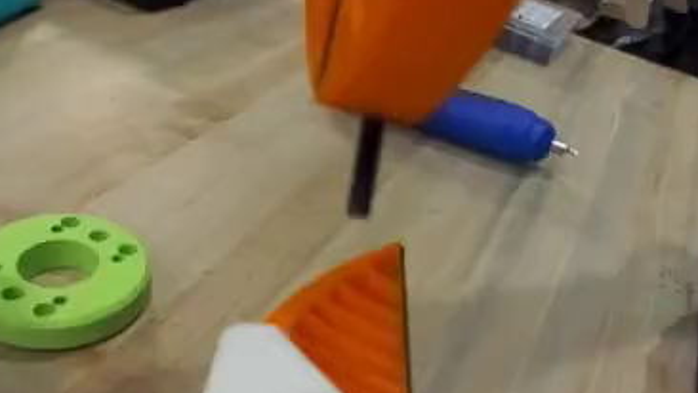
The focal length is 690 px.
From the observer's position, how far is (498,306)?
16.90 inches

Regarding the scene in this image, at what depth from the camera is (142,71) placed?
600 millimetres

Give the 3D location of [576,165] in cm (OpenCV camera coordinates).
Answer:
(20.3, -2.8, 60.6)

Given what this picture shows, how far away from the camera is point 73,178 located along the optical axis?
46.4 cm

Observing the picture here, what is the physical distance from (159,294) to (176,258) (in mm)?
32

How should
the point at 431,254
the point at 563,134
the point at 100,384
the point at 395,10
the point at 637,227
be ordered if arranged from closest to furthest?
1. the point at 395,10
2. the point at 100,384
3. the point at 431,254
4. the point at 637,227
5. the point at 563,134

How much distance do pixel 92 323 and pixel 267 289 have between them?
0.099m

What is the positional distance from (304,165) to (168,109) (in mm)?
118

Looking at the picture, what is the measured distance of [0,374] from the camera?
0.330 metres

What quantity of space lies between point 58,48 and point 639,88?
1.986 feet

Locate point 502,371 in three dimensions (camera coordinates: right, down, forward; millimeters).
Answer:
(87, 99, 382)

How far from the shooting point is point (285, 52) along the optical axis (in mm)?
686

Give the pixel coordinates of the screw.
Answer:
[365,168]

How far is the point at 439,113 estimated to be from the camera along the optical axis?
22.74 inches

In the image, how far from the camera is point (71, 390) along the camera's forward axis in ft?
1.077

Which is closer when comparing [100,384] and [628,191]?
[100,384]

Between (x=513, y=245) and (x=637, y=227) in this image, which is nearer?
(x=513, y=245)

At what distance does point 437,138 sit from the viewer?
23.56 inches
